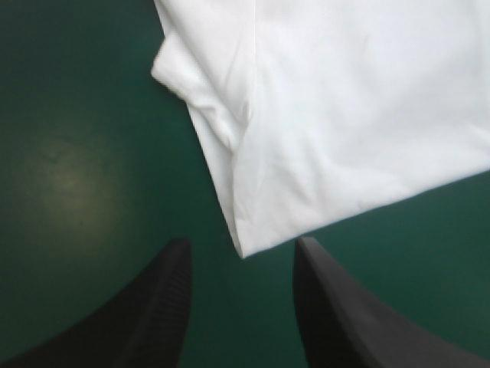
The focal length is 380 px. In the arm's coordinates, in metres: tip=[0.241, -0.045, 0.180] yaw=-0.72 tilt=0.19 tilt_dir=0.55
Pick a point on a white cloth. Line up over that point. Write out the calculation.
White cloth: at (335, 109)
Spot straight below the gripper: (235, 193)
Gap right in the image ≈ 0.056 m
Gap up in the image ≈ 0.044 m
Image right, in the arm's axes = (cos(yaw), sin(yaw)) = (cos(-0.72), sin(-0.72)) = (0.752, -0.659)
Image up, in the arm's axes = (-sin(yaw), cos(yaw)) = (0.659, 0.752)
Move = gap right · image right + gap up · image up = 0.056 · (0.752, -0.659) + 0.044 · (0.659, 0.752) = (0.071, -0.004) m
Target = tip + move = (0.241, -0.045) + (0.071, -0.004) = (0.312, -0.049) m
Distance to move = √(0.071² + (-0.004)²) = 0.071 m
Lined up before moving (within 0.02 m)? 0.071 ≥ 0.02, so no
